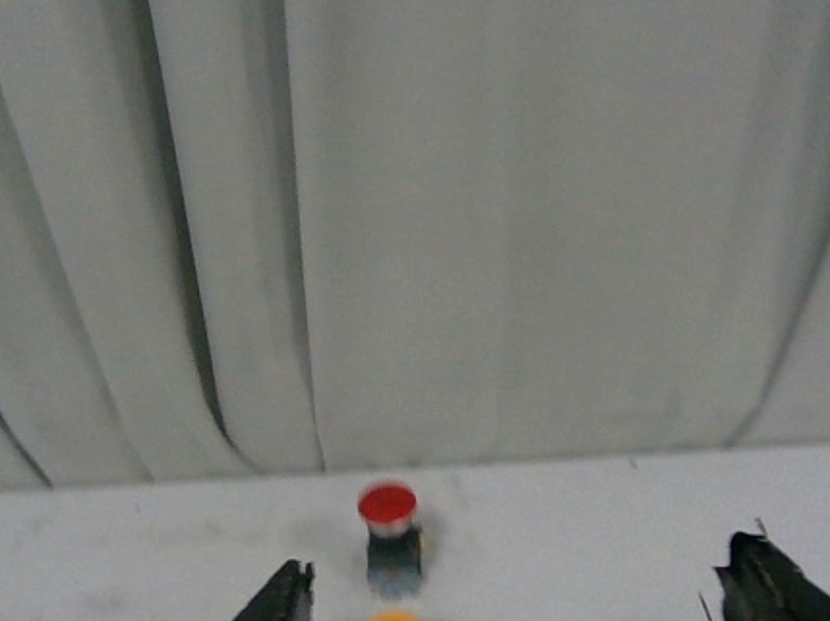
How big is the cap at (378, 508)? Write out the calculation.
Physical size: about 4.0 cm
Opposite edges: (358, 508), (415, 508)
Size in the image = 415 - 358 = 57 px
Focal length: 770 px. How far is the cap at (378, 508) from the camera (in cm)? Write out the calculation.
Depth = focal length * physical size / size in the image = 770 * 4.0 / 57 = 54.0 cm
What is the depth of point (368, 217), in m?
0.458
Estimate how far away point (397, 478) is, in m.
0.630
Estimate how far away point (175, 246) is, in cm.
47.5
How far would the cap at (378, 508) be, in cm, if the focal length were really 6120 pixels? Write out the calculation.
Depth = focal length * physical size / size in the image = 6120 * 4.0 / 57 = 429.5 cm
